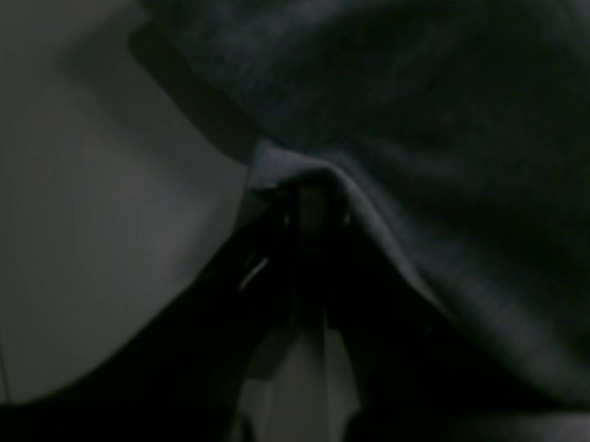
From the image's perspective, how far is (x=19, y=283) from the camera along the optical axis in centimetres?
9.3

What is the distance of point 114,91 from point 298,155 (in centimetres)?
6.0

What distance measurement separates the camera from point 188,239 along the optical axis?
100 mm

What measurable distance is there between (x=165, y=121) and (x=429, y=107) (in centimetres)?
8.3

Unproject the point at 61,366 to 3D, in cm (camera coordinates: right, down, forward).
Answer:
(-6.2, 3.9, 9.1)

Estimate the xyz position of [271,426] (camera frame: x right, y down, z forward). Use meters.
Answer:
(-0.007, 0.059, 0.095)

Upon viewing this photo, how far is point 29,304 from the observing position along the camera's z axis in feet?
0.303

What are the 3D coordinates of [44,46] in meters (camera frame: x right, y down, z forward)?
(-0.077, -0.054, 0.105)

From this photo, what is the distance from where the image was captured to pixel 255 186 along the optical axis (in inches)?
4.04

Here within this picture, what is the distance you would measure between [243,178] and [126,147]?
0.118 ft

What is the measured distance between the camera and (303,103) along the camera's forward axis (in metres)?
0.103

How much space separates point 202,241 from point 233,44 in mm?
60

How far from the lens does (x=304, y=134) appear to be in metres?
0.104

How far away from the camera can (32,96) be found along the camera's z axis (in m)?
0.102

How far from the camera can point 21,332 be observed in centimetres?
9.1

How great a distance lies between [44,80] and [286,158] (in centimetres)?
7.7

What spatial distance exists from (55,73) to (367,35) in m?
0.096

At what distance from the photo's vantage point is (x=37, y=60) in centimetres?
10.4
